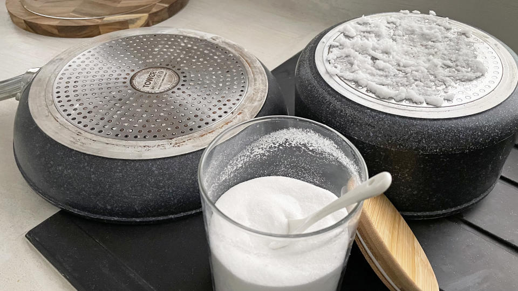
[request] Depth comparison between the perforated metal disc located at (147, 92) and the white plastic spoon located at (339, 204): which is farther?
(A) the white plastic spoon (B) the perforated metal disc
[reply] (B)
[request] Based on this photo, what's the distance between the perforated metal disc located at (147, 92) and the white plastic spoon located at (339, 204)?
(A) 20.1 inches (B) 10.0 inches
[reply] (B)
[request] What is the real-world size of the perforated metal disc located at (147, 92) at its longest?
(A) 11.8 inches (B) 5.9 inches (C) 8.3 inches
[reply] (C)
